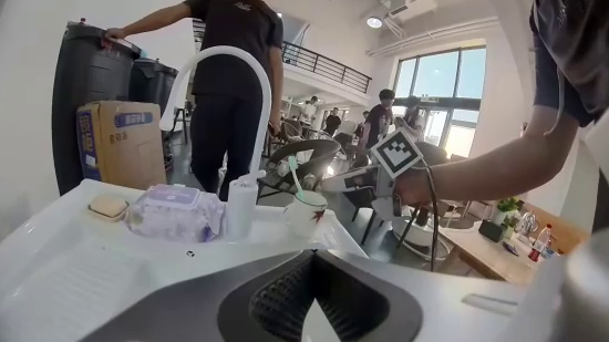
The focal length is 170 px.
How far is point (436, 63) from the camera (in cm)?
422.0
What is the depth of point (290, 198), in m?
1.690
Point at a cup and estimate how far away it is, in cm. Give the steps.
Location: (302, 214)
Endpoints: (290, 204), (319, 220)
Size in the image = sqrt((319 - 290)^2 + (220 - 204)^2) = 33 px
True size: about 6.9 cm
Distance from the camera = focal length * true size / size in the image = 170 * 6.9 / 33 = 35.5 cm
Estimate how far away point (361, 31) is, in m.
5.215
